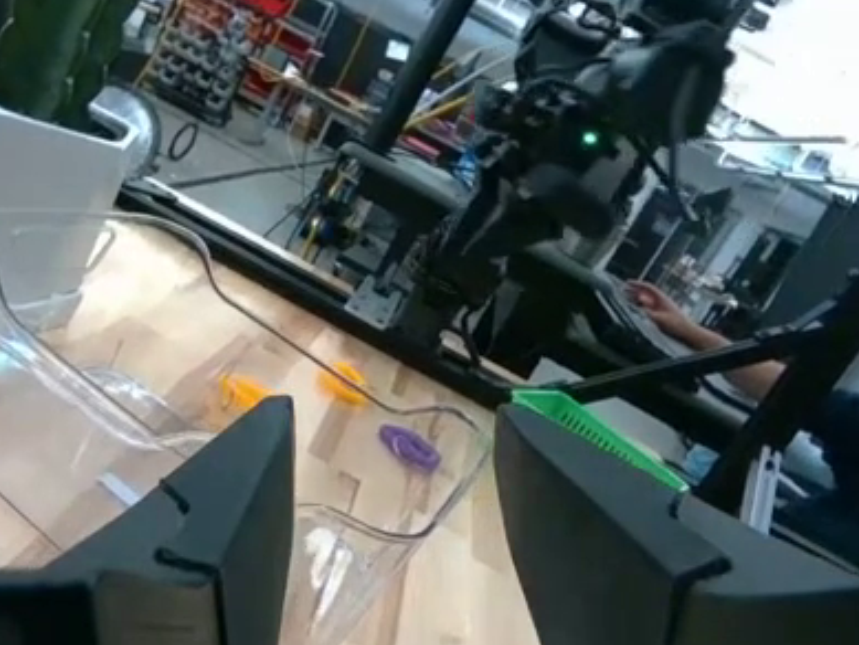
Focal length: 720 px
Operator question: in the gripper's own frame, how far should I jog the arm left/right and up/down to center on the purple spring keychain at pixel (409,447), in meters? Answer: 0.038 meters to the right, 0.210 meters down.
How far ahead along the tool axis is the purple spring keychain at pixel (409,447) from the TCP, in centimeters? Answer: 34.4 centimeters.
